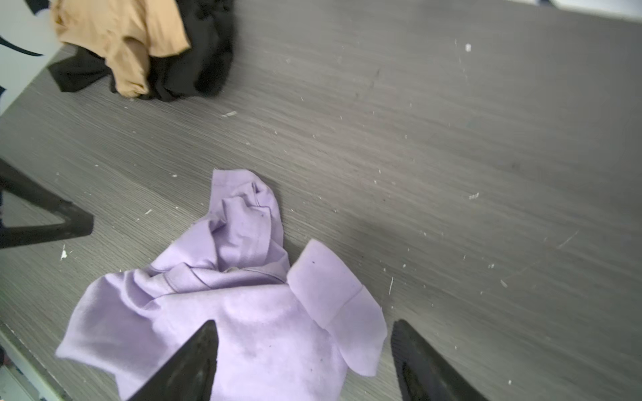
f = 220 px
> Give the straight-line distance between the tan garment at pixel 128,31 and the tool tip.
38.4 cm
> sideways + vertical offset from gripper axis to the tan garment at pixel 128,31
Left: 21.8 cm, up: 14.1 cm
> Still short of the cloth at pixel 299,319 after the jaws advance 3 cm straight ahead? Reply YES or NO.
YES
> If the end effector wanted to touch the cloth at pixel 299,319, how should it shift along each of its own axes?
Left: 0.3 cm, down: 6.0 cm, forward: 5.1 cm
